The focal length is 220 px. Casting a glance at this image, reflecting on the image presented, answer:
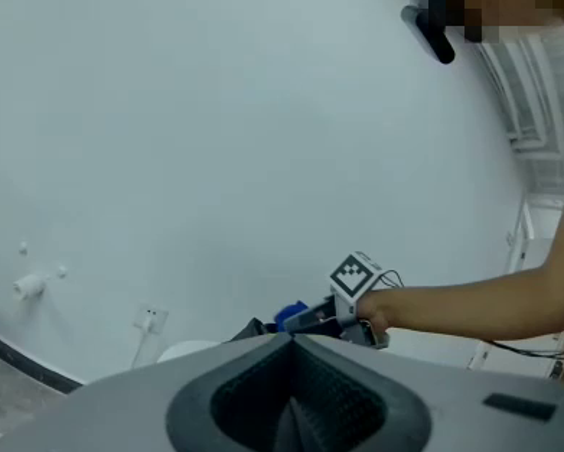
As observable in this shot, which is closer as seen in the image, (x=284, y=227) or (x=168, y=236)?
(x=168, y=236)

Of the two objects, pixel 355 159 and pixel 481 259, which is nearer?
pixel 355 159

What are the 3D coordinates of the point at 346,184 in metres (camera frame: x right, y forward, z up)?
(0.220, 0.713, 0.143)

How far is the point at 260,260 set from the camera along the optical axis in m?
0.648

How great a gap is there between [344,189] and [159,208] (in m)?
0.568

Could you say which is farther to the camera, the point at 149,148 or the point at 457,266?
the point at 457,266

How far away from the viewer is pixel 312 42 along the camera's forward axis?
60.6 centimetres

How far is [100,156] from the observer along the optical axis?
1.543ft

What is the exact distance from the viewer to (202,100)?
0.536 meters

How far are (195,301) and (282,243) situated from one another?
31.1 cm

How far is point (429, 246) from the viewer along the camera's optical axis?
3.001 ft

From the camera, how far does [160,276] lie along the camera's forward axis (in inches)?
22.08

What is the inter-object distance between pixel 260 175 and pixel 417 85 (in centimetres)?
84.2

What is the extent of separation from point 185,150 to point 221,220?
213 mm

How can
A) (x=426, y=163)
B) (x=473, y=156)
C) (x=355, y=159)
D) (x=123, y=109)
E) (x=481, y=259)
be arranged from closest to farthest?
(x=123, y=109) → (x=355, y=159) → (x=426, y=163) → (x=473, y=156) → (x=481, y=259)

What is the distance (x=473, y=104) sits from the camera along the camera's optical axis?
96.4cm

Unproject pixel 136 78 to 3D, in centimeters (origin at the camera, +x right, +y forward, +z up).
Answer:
(-40.0, 46.8, 40.1)

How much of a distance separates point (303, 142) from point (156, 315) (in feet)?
2.244

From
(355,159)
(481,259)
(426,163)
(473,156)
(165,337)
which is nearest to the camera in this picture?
(165,337)

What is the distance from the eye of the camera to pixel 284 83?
1.969 ft

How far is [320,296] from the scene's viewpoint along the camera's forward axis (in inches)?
28.83

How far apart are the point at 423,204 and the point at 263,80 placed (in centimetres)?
81.6

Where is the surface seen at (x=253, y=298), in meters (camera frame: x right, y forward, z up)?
(-0.090, 0.653, -0.224)
